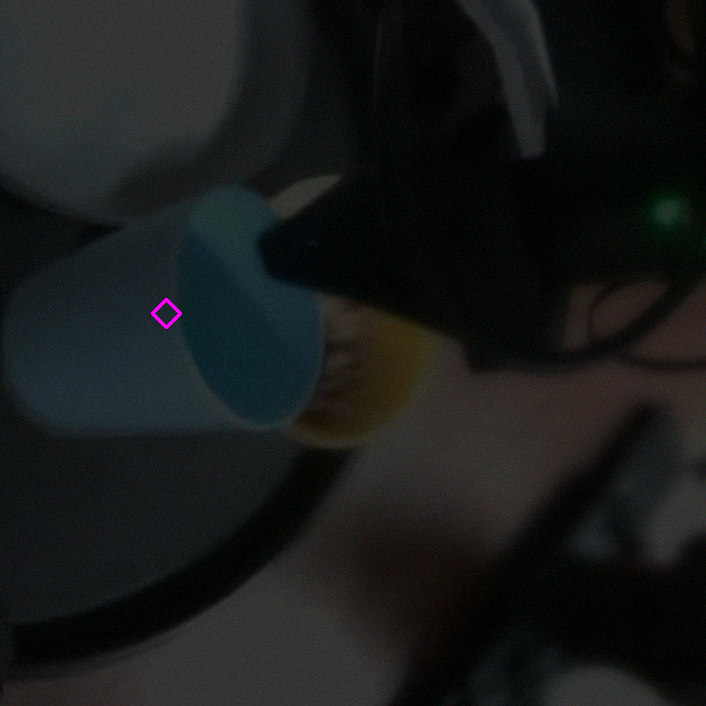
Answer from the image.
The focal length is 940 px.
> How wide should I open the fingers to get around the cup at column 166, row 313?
70 mm
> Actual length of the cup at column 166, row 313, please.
106 mm
